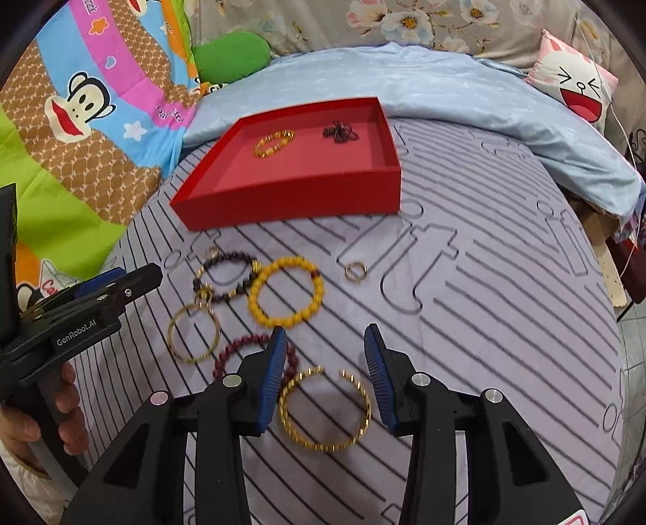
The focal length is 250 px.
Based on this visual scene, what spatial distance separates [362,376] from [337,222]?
0.459 ft

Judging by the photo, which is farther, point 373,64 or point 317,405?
point 373,64

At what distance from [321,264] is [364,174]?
0.082 m

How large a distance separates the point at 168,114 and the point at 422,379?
740 millimetres

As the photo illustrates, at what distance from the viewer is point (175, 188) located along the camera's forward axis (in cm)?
35.2

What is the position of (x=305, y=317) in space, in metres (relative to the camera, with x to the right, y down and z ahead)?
(-0.014, 0.034, 0.182)

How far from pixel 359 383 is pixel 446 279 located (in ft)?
0.337

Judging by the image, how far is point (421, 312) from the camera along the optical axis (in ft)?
0.557

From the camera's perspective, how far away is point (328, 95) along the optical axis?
387mm

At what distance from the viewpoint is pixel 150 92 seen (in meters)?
0.410

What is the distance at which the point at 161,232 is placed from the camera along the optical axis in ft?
0.941

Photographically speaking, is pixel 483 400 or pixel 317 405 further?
pixel 317 405

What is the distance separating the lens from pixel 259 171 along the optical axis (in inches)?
12.50

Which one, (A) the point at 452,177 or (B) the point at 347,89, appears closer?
(A) the point at 452,177

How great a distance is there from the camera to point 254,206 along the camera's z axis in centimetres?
23.0

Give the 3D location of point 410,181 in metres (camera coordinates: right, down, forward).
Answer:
(0.095, -0.099, 0.251)

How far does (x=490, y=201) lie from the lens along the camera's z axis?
0.710ft
